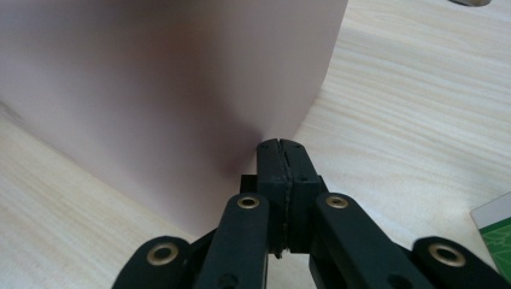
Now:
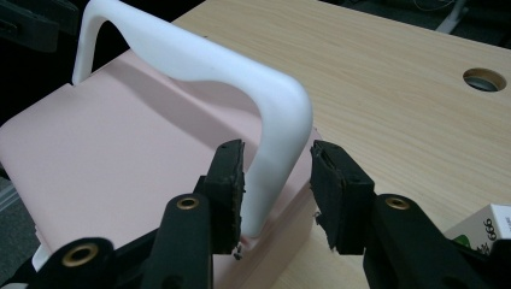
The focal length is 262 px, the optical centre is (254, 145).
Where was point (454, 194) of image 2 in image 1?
[477, 134]
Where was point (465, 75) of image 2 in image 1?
out of view
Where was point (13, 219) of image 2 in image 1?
out of view
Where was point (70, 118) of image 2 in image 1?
out of view
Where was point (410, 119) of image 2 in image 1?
[388, 42]
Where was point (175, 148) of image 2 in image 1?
out of view
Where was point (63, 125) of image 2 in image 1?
out of view
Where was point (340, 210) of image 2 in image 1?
on the gripper
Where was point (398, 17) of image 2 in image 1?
out of view
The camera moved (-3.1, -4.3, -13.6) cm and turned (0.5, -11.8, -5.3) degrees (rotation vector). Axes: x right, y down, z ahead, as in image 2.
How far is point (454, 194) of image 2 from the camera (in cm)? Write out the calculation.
Same point in image 1: (477, 134)
Lens distortion: small
Without the rotation = (477, 134) rotated by (-0.5, 11.8, 5.3) degrees = (592, 162)
Parallax in x = 592 - 454 = 138 px
Pixels from centre = 592 - 254 = 338 px
Depth = (focal length * move right - pixels from centre * move ahead) / parallax = (262 * (-3.1) - 338 * (-13.6)) / 138 = (-812.2 - (-4596.8)) / 138 = 3784.6 / 138 = 27.4 cm
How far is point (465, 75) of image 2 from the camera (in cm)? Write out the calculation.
Same point in image 1: out of view, so can't triangulate
Depth ≈ 37.8 cm
